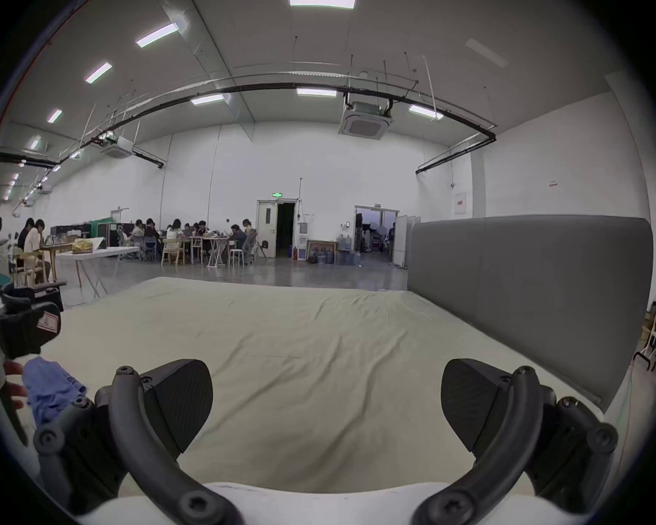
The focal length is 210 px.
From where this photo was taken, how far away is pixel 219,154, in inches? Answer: It's roughly 275.6 in from the lens.
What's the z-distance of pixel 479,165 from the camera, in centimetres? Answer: I'd estimate 626.6 cm.
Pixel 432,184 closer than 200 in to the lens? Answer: No
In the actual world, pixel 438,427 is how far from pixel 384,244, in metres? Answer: ~9.153 m
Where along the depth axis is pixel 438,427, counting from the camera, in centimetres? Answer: Roughly 29.5 cm.
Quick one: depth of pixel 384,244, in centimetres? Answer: Pixel 384,244 sits about 907.3 cm away.
